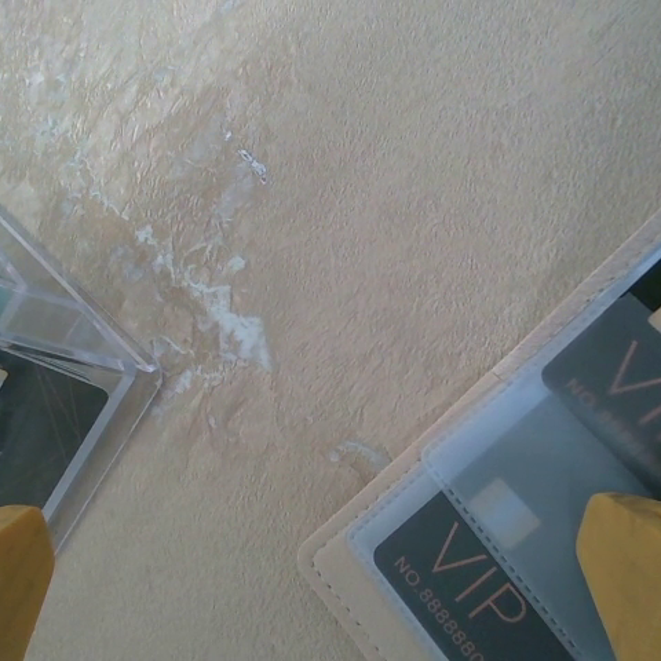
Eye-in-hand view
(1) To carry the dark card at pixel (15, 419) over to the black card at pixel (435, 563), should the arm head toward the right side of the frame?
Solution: yes
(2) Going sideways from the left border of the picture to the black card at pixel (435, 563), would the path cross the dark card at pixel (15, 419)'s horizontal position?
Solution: yes
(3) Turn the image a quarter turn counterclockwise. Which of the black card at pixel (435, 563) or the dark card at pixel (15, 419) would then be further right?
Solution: the black card
